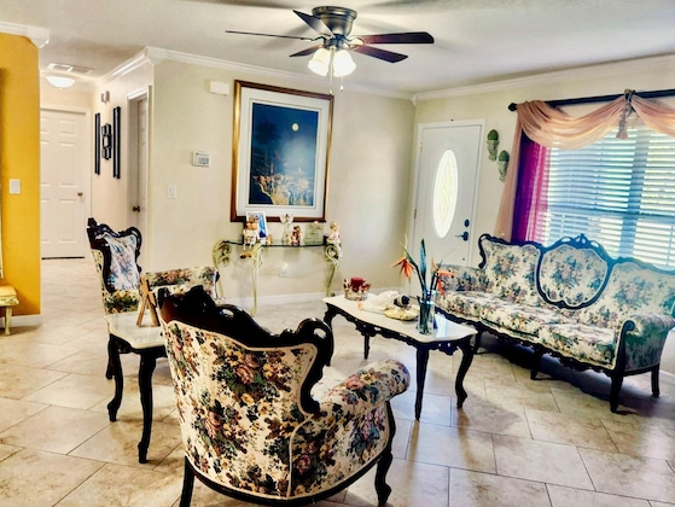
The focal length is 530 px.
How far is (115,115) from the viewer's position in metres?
6.17

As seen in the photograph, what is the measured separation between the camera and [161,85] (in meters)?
4.79

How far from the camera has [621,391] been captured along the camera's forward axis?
3746 mm

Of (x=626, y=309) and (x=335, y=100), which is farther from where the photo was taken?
(x=335, y=100)

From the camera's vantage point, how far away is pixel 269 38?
4008mm

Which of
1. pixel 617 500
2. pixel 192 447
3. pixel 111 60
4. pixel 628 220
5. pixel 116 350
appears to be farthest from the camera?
pixel 111 60

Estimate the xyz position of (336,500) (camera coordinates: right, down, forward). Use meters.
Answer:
(0.00, 1.08, 2.32)

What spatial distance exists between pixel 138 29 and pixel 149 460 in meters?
3.12

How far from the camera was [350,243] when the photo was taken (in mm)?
6177

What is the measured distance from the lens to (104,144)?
6817mm

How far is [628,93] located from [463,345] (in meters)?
2.50

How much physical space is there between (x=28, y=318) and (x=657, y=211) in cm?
519

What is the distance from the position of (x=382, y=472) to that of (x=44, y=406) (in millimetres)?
2039

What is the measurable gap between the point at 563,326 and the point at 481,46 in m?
2.14

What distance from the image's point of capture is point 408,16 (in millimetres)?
3273

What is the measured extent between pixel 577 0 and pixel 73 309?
191 inches

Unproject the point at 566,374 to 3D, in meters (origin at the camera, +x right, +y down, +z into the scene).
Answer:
(1.77, 0.93, 4.02)

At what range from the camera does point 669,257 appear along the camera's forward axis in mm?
3958

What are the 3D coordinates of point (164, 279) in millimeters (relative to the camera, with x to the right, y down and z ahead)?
(-1169, 175, 3607)

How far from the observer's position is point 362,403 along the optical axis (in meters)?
1.95

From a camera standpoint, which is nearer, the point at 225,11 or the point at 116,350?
the point at 116,350

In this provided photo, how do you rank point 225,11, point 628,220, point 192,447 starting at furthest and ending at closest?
point 628,220 → point 225,11 → point 192,447
